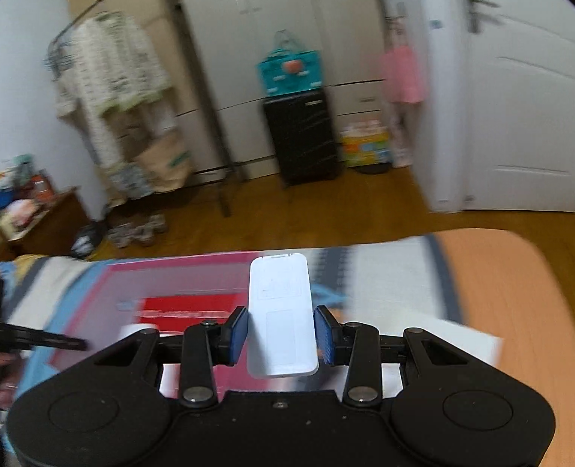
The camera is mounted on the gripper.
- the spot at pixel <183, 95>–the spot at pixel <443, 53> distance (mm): 1467
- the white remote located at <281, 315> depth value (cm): 12.9
